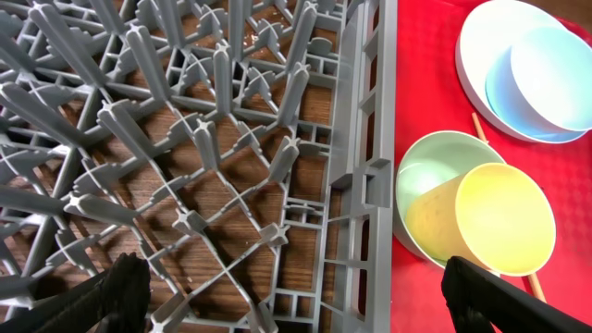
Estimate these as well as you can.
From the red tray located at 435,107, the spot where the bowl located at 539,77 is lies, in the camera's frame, 0.143 m to the right, 0.044 m up and 0.034 m forward.
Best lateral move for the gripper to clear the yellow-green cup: left.
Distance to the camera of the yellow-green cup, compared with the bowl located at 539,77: closer.
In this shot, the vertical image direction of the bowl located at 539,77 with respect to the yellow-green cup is up.
